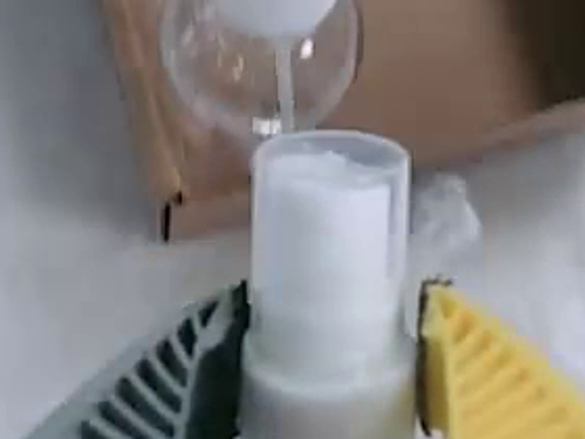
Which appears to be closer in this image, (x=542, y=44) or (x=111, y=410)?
(x=111, y=410)

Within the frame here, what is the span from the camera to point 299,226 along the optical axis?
0.117 metres

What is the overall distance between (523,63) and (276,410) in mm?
205

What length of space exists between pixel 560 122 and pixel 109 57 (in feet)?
0.434

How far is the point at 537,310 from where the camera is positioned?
0.923 feet

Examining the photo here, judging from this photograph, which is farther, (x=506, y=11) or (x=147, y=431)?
(x=506, y=11)

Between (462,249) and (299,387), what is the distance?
0.557ft

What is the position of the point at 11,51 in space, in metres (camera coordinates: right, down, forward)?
(-0.079, -0.048, 0.271)

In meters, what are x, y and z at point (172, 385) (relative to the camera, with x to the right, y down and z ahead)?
(-0.014, 0.019, 0.112)

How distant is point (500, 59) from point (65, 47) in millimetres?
133

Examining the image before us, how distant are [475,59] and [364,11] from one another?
38mm

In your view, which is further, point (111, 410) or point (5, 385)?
point (5, 385)

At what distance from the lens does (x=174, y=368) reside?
0.385ft

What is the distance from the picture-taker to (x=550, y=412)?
10.7 cm

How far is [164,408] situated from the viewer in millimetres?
109

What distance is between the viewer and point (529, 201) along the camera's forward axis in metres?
0.288

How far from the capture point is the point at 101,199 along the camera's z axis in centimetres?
26.4

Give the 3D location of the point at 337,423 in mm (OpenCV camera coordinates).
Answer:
(6, 26, 120)

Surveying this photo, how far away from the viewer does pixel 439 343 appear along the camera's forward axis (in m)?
0.121

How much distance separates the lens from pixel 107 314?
258 millimetres
